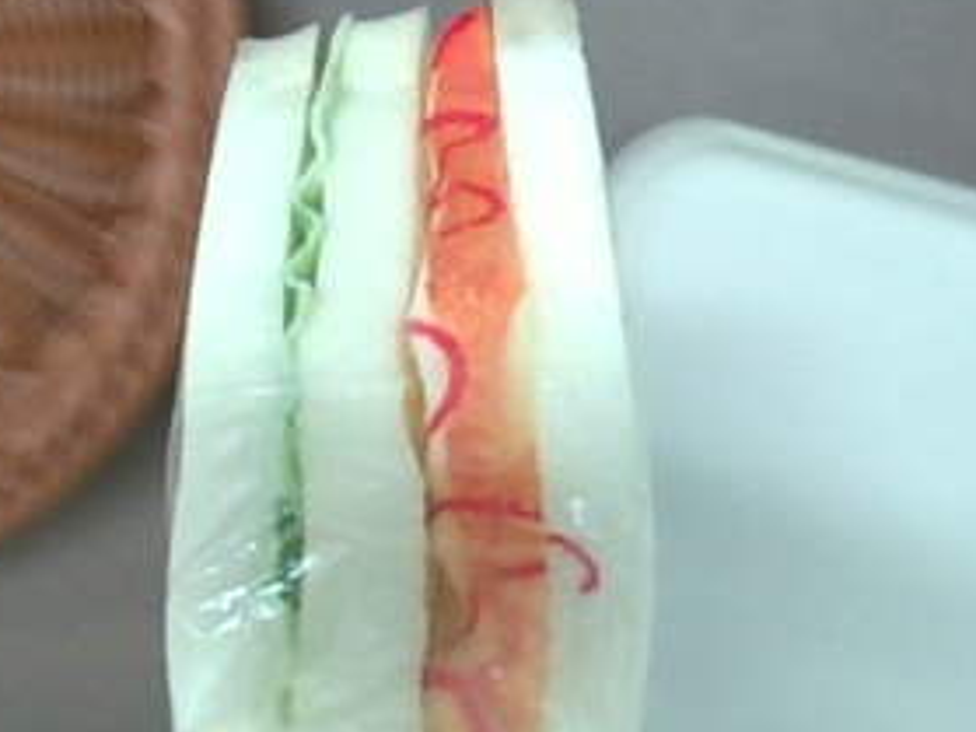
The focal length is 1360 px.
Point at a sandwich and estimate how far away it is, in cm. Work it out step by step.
Location: (404, 562)
Edges: (166, 637), (645, 637)
Size in the image = 645 - 166 = 479 px
Real size ~ 4.7 cm
Depth = focal length * real size / size in the image = 1360 * 4.7 / 479 = 13.3 cm
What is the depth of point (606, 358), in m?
0.143
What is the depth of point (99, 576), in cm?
44.1
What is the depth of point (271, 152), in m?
0.161
